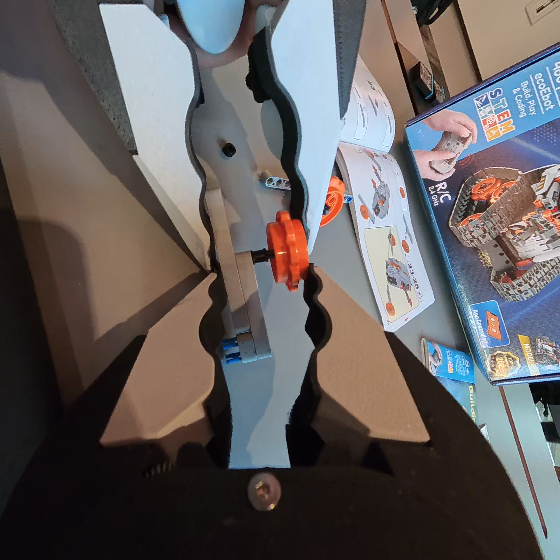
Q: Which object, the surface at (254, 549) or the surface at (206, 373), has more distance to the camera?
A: surface at (206, 373)
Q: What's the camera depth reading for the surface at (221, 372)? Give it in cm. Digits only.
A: 7.7
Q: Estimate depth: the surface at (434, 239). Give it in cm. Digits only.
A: 38.6
